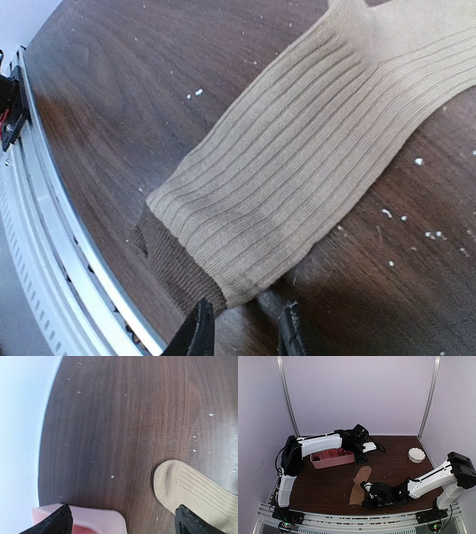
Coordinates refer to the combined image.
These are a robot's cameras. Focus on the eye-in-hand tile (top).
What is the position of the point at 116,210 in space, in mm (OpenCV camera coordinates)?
(-82, 23, 150)

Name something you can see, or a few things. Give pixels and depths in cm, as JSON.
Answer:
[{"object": "cuff", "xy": [181, 269], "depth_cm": 12.1}, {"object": "metal rail", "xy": [44, 223], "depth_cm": 17.7}]

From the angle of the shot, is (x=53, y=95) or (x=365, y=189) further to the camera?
(x=53, y=95)

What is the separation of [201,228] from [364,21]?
0.152 meters

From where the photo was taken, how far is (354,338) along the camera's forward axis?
0.093 m

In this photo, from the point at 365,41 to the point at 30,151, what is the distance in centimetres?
32.7

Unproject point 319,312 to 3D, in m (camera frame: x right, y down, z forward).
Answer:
(0.036, 0.063, 0.102)

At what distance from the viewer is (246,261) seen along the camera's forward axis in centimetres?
11.3

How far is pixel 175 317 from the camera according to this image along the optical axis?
12.3cm

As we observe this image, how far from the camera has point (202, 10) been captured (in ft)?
0.547

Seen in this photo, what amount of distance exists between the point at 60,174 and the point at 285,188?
0.623 feet

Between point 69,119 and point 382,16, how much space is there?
10.35 inches

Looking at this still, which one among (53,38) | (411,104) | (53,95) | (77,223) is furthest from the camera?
(53,38)

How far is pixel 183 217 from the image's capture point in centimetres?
12.4

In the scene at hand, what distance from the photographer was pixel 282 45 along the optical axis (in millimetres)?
137

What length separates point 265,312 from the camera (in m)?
0.109

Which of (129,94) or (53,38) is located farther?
(53,38)

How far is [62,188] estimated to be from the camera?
0.176 meters
